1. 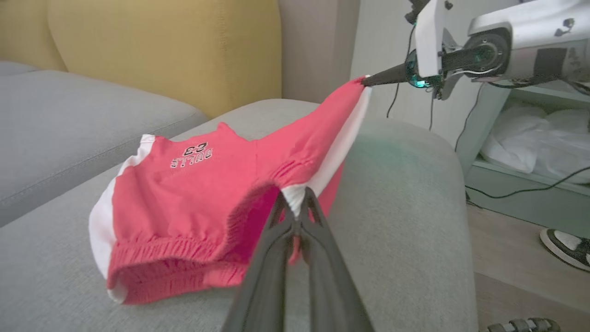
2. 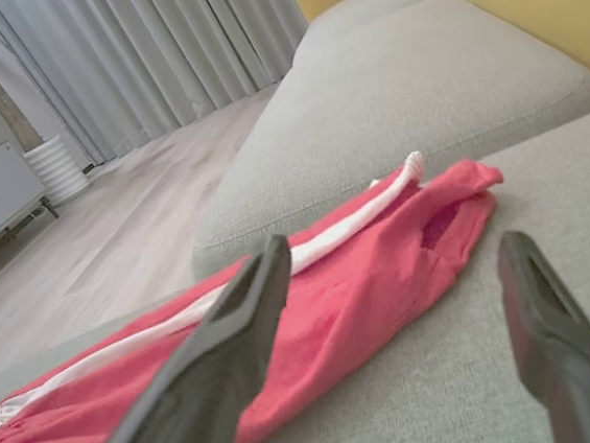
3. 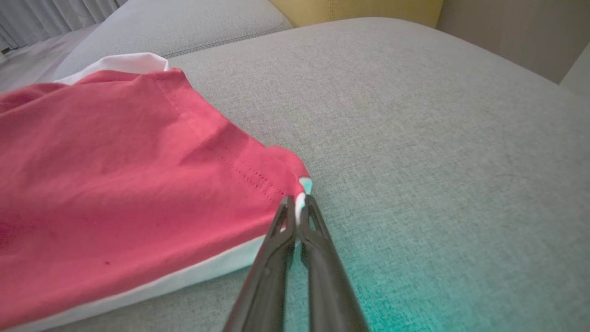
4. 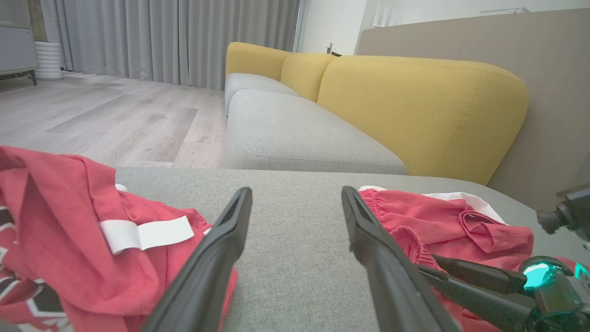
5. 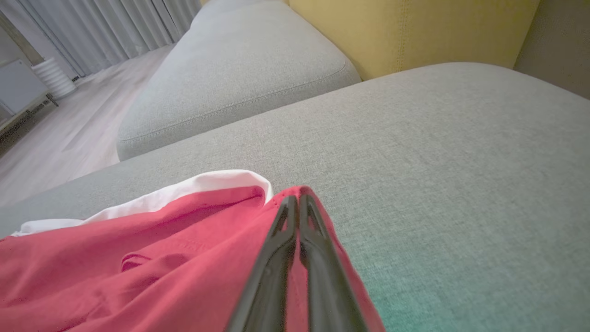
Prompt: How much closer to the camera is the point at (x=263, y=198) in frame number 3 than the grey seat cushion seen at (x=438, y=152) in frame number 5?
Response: 68 mm

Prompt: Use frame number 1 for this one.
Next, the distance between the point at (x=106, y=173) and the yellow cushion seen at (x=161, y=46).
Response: 565 mm

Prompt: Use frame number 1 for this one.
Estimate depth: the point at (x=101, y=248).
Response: 187 mm

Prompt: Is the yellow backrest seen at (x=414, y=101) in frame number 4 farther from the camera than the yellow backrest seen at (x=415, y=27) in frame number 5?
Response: yep

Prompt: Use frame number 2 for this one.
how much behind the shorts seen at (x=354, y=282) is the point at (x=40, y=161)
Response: 2962 mm

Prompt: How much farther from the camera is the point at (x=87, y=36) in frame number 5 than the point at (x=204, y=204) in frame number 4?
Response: 2289 mm

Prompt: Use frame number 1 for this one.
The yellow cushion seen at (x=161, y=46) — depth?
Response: 683 mm

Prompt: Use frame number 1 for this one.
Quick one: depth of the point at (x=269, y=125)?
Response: 462 mm

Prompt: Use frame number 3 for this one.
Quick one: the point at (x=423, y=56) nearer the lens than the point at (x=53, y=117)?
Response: nope

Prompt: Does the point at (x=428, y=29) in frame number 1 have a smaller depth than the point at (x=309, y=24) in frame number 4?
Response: yep

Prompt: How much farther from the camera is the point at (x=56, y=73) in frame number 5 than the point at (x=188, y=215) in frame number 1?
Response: 2000 mm

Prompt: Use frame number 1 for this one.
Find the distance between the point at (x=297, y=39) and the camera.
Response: 780 mm

